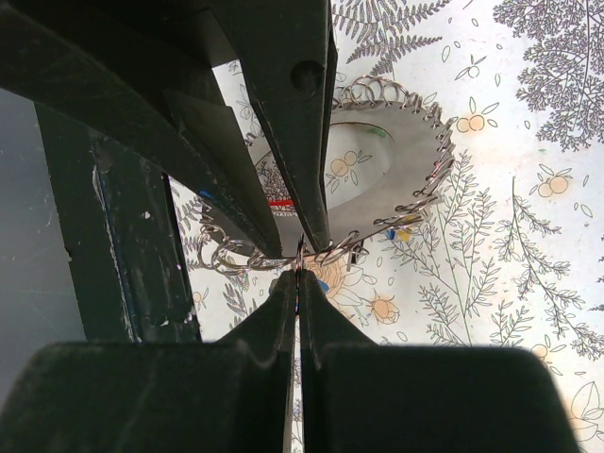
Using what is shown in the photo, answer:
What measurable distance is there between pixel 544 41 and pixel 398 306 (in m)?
0.185

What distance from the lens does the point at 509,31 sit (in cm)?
22.2

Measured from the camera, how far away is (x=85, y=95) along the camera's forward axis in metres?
0.077

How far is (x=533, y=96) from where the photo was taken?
0.725ft

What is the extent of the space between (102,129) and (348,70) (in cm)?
20.1

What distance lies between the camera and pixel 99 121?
85 mm

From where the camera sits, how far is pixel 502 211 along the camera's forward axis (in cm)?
23.2

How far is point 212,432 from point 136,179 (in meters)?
0.318

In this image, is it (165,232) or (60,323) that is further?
(60,323)

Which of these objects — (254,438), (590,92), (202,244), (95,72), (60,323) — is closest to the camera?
(254,438)

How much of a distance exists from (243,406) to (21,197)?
1.360 feet

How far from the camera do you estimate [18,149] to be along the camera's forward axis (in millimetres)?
349

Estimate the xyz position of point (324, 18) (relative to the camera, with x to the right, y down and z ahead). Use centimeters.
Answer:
(0.4, -4.1, 7.1)

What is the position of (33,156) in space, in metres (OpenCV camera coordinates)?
(-0.252, -0.070, 0.344)

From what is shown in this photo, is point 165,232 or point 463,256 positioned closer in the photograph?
point 463,256

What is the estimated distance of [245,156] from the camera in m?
0.136

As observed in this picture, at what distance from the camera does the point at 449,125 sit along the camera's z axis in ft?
0.772
